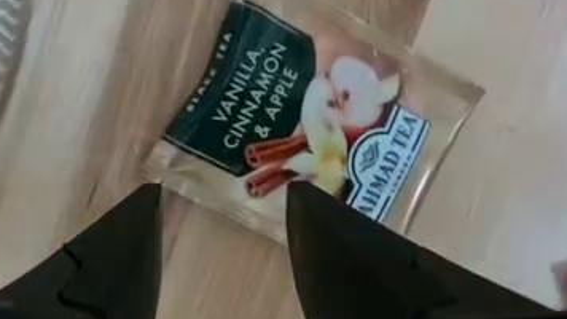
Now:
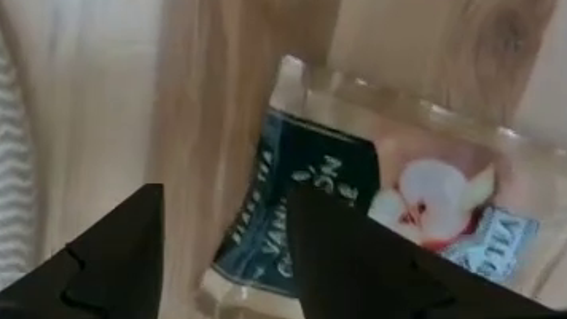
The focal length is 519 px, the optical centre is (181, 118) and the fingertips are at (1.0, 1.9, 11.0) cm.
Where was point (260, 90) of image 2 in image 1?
out of view
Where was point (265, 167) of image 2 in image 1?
[224, 46]
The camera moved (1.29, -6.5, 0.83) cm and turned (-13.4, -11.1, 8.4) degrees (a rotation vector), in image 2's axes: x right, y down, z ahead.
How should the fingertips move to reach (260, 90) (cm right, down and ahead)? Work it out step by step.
Match in image 1: out of view, so can't triangulate
Depth by eye ≈ 11.6 cm
Right of the camera = (x − centre x) × depth / focal length = (260 − 181) × 11.6 / 519 = 1.8 cm
Down from the camera = (y − centre y) × depth / focal length = (90 − 118) × 11.6 / 519 = -0.6 cm
From the fingertips = (right, down, depth) − fingertips = (1.8, -0.6, 11.6) − (1.0, 1.9, 11.0) = (0.8, -2.5, 0.6) cm
Would closing now pinch that exact spot? no
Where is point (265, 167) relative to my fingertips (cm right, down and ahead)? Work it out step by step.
Match in image 1: (224, 46)
Lens distortion: small
Corrected for the turn = (224, 46) rotated by (13.4, 11.1, -8.4) degrees = (313, -103)
Shift in y = -103 − 167 = -270 px
Pixels from centre = -103 − 118 = -221 px
Depth = (focal length × move down − pixels from centre × move ahead) / shift = (519 × (-6.5) − (-221) × 0.83) / (-270) = (-3373.5 − (-183.43)) / (-270) = -3190.07 / (-270) = 11.8 cm
Right of the camera = (x − centre x) × depth / focal length = (265 − 181) × 11.8 / 519 = 1.9 cm
Down from the camera = (y − centre y) × depth / focal length = (167 − 118) × 11.8 / 519 = 1.1 cm
From the fingertips = (right, down, depth) − fingertips = (1.9, 1.1, 11.8) − (1.0, 1.9, 11.0) = (0.9, -0.8, 0.8) cm
Would closing now pinch that exact spot? maybe
